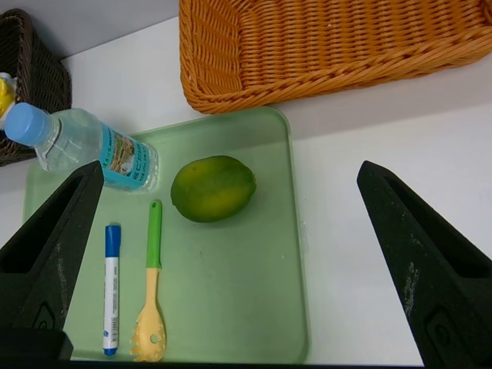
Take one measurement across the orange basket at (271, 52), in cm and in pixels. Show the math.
Physical size: about 26.2 cm
Edge pixels: (180, 56), (484, 56)
Apparent size = 484 - 180 = 304 px
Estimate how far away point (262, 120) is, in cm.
37.4
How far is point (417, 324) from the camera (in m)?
0.088
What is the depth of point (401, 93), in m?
0.327
